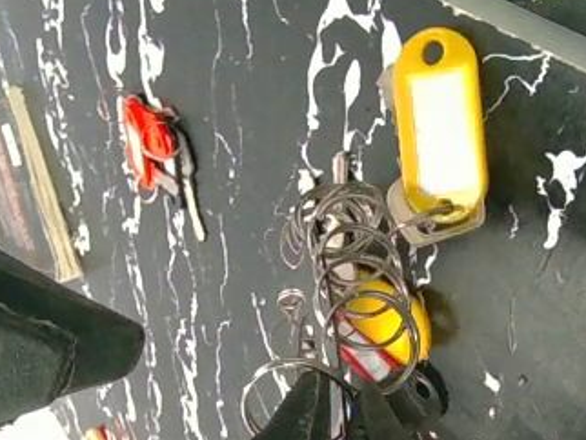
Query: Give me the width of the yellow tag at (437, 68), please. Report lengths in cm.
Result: 2.1 cm.
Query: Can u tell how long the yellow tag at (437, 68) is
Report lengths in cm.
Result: 4.7 cm.
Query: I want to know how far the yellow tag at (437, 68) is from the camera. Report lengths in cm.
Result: 17.3 cm.
